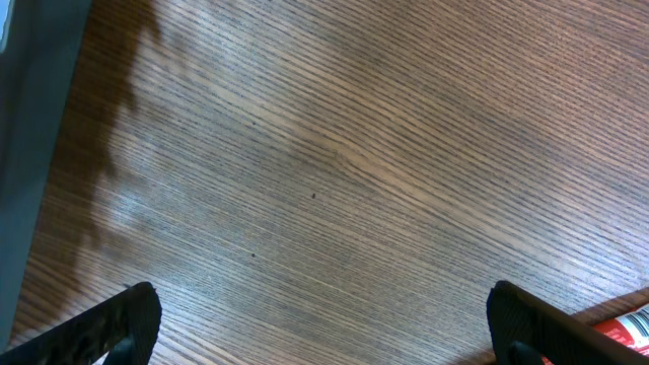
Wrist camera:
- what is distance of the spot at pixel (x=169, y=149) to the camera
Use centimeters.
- 16.5 cm
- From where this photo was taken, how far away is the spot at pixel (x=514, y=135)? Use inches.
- 5.9 in
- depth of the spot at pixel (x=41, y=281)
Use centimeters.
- 18.8 cm
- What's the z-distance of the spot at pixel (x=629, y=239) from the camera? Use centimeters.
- 15.5 cm
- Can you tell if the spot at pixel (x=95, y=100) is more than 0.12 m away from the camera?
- Yes
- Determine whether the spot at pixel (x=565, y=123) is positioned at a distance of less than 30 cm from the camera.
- Yes
